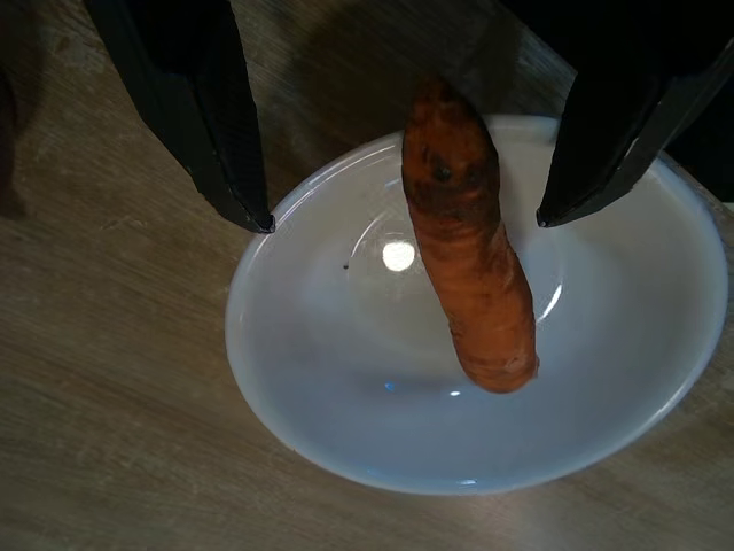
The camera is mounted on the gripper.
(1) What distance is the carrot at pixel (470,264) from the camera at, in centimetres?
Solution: 12 cm
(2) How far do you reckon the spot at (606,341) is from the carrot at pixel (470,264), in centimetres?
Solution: 9 cm
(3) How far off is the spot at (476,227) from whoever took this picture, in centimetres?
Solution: 11 cm
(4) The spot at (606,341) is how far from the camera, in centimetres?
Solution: 18 cm
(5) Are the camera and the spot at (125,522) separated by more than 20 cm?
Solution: yes
